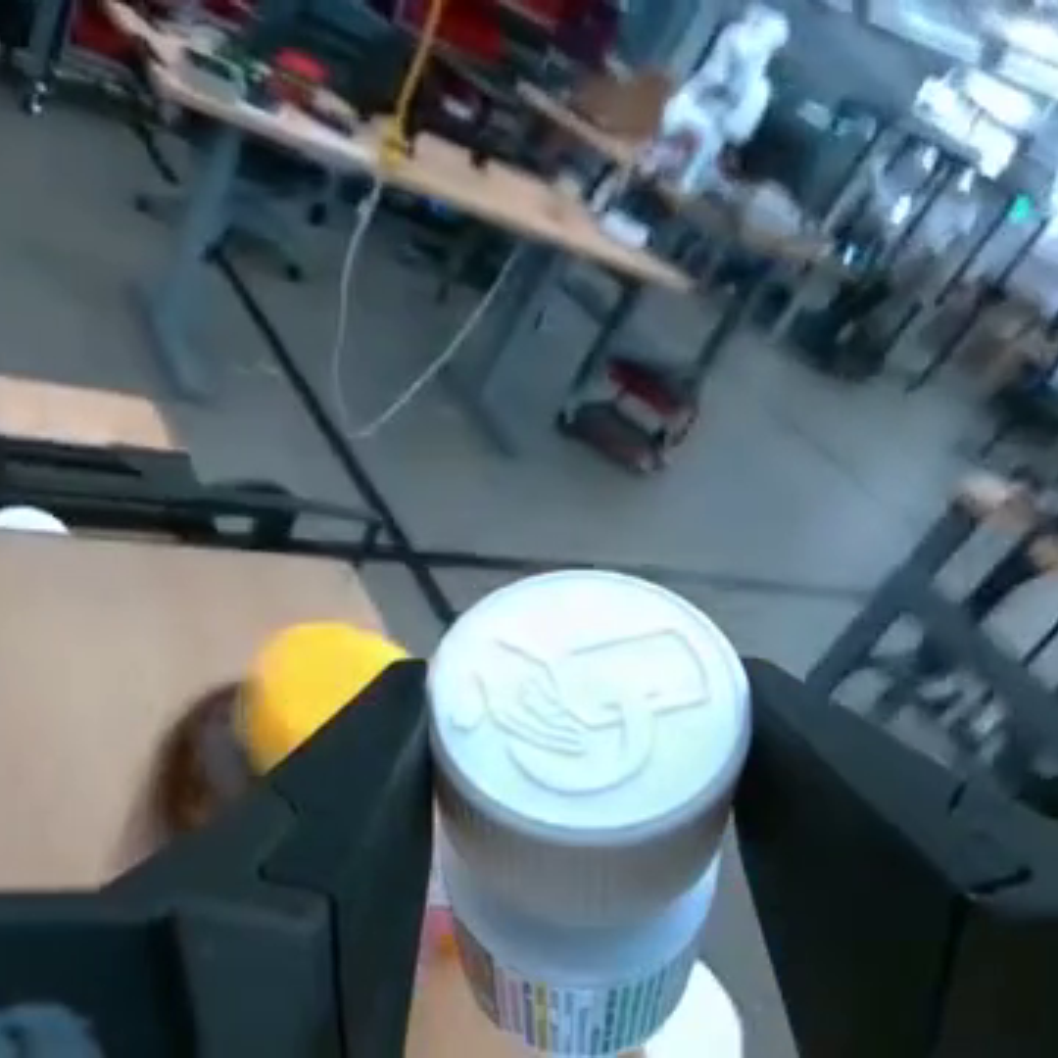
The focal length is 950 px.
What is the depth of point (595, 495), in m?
3.32
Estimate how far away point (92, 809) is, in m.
0.31
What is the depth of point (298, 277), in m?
3.65
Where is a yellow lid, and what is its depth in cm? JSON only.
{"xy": [321, 659], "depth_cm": 21.4}
